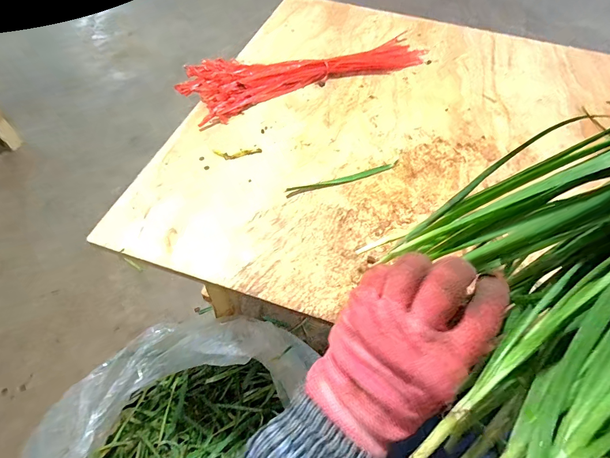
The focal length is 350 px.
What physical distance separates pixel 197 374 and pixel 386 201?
50.2cm

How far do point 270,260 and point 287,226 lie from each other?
44mm

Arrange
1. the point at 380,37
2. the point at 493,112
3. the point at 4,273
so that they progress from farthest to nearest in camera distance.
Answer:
the point at 4,273 > the point at 380,37 > the point at 493,112

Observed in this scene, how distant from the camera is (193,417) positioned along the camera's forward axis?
0.609 m

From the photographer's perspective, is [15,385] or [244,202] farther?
[15,385]

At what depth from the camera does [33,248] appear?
896 millimetres

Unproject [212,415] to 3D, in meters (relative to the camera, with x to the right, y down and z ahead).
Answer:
(-0.164, 0.331, 0.613)

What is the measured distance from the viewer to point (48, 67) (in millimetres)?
1107

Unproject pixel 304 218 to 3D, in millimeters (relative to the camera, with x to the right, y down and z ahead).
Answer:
(0, -11, 371)

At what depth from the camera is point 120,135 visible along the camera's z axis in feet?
3.939

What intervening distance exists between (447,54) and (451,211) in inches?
16.58

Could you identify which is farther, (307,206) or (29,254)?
(29,254)

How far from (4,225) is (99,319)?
387 mm

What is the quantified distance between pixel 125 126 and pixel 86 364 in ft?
2.684

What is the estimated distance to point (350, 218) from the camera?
374mm

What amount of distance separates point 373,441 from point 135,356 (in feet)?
1.361

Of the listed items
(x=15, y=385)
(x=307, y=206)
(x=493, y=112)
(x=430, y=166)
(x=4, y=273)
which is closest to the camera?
(x=307, y=206)

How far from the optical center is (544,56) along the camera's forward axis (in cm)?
58.8

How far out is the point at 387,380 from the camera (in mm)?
200

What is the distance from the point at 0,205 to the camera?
36.35 inches

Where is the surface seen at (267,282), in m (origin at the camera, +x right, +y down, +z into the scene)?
(-0.035, 0.050, 0.327)

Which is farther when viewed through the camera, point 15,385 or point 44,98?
point 44,98

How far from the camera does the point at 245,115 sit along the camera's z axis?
0.460m
